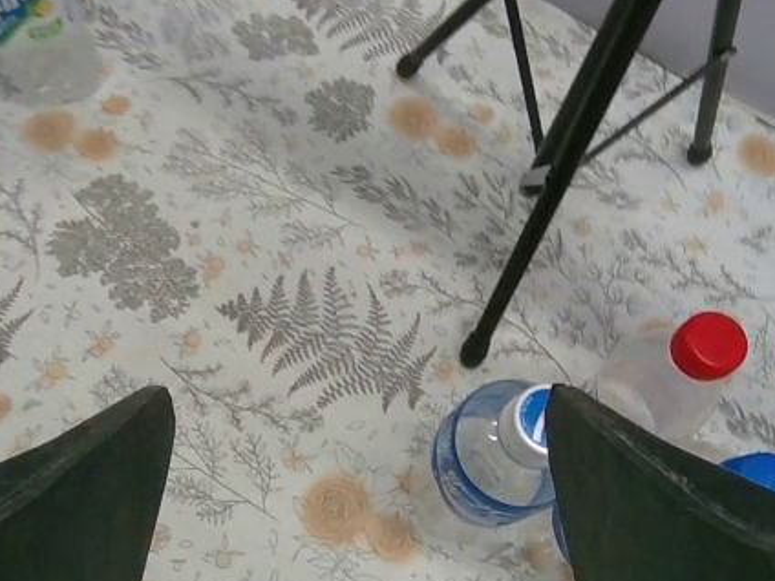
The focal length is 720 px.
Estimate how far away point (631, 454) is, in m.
0.103
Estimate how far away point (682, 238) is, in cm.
55.8
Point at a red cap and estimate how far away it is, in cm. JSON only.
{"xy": [708, 346], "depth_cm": 33.5}
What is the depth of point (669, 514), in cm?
8.8
